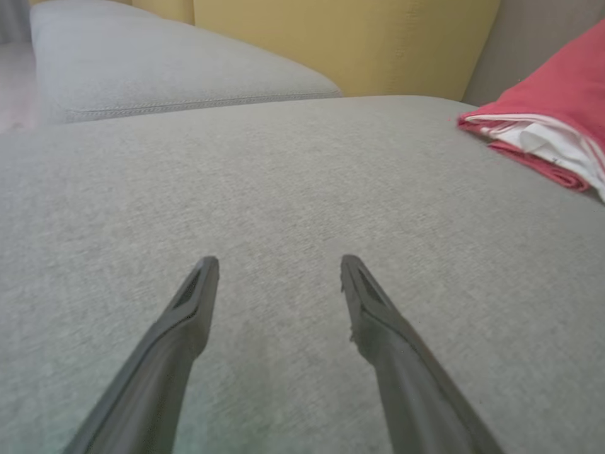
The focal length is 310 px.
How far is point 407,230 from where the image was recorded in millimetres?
210

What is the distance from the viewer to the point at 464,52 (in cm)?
69.6

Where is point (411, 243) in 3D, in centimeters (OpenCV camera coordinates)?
(6.8, 1.1, 19.7)

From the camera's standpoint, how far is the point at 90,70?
471 millimetres

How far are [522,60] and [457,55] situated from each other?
0.481 ft

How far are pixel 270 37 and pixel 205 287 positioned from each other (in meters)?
0.988

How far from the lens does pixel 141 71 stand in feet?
1.580

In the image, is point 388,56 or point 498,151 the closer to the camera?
point 498,151

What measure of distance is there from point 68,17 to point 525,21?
132.8 centimetres

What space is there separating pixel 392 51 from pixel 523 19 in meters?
0.298

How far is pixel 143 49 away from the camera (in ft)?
1.956

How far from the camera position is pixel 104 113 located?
1.337 feet

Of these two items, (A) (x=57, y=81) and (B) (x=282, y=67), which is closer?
(A) (x=57, y=81)

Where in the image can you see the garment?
(587, 120)

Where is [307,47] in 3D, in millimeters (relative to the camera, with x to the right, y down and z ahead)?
(13, -446, 784)

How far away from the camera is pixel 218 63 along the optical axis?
1.870 feet

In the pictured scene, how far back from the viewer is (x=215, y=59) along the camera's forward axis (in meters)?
0.591

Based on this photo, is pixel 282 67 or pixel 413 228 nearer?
pixel 413 228
